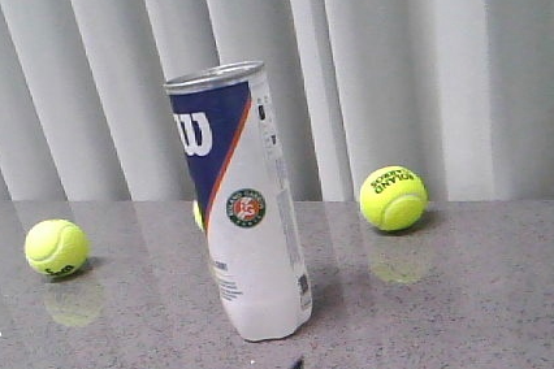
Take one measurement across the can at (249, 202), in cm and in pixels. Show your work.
Physical size ≈ 6.7 cm
Edges: (200, 214), (290, 192)
Size in the image = √((290 - 200)² + (214 - 192)²) = 93 px
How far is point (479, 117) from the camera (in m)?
0.670
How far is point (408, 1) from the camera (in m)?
0.674
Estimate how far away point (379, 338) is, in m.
0.478
